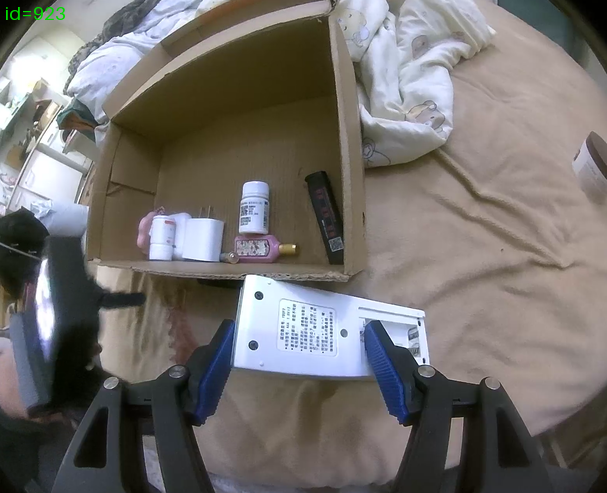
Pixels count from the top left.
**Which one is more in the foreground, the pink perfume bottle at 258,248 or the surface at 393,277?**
surface at 393,277

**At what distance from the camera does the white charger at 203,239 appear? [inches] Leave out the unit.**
8.7

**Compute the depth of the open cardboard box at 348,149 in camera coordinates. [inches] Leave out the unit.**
4.1

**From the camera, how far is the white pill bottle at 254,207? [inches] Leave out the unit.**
8.0

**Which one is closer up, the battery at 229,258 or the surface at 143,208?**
battery at 229,258

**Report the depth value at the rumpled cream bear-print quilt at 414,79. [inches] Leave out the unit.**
7.9

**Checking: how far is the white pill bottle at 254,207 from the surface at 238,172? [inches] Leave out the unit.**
2.5

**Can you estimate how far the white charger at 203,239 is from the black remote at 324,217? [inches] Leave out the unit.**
4.6

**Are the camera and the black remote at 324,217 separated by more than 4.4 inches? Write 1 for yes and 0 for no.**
1

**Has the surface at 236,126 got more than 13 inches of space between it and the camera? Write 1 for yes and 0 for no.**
0

